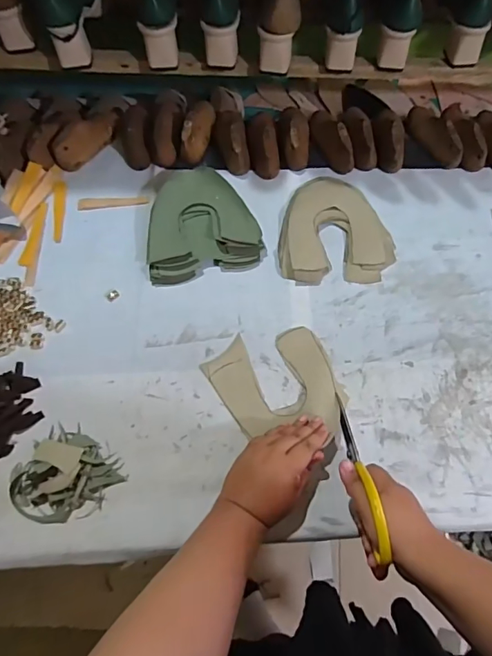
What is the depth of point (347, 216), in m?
0.709
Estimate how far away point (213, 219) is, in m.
0.691
